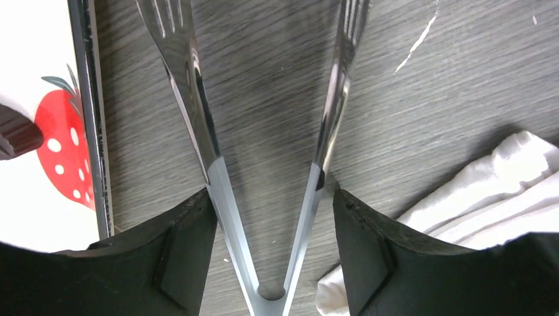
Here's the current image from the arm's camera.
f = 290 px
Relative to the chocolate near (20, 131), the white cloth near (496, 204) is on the right in the image.
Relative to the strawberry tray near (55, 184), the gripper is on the right.
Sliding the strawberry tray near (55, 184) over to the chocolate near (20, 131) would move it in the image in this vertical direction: up.
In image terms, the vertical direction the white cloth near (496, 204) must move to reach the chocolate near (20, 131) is up.
